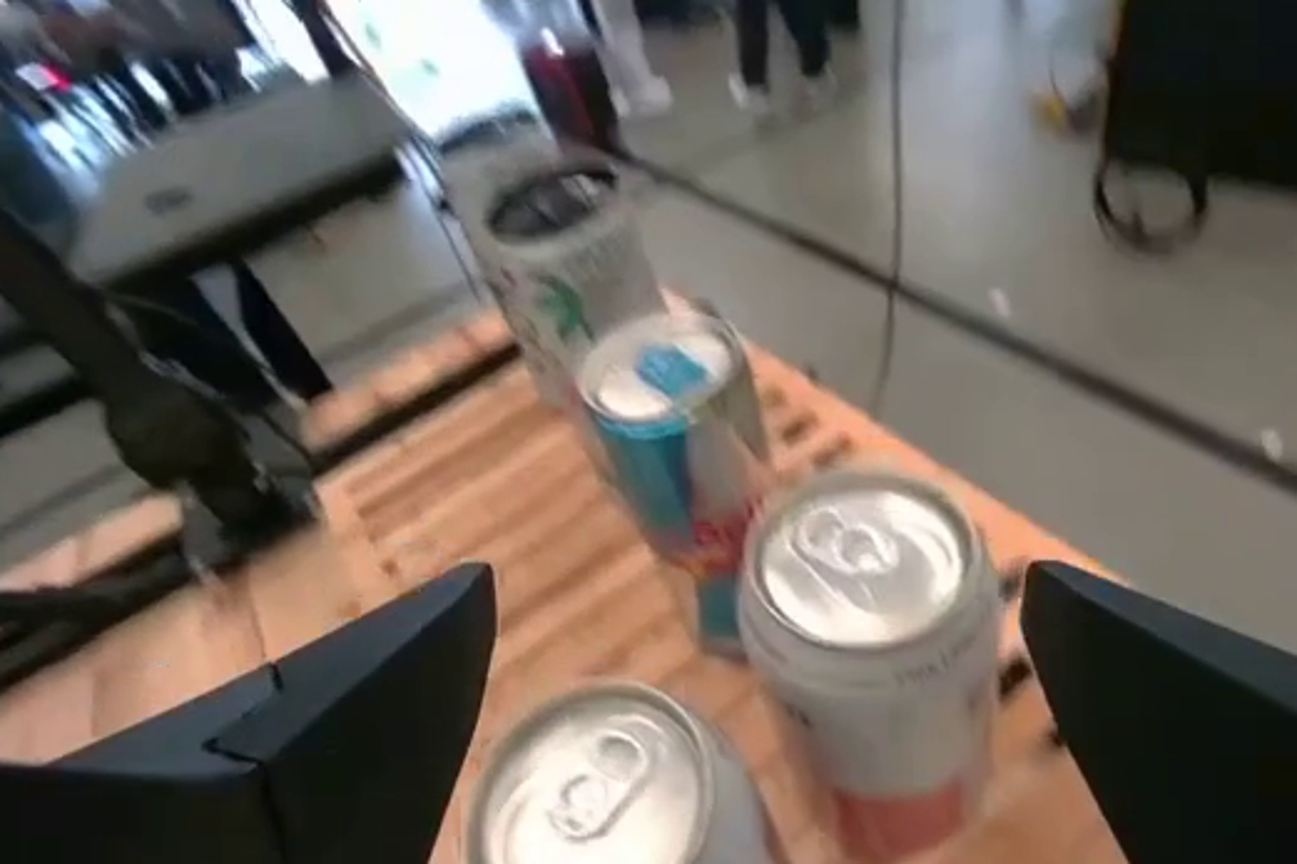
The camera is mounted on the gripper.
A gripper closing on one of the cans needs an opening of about 5.7 cm.
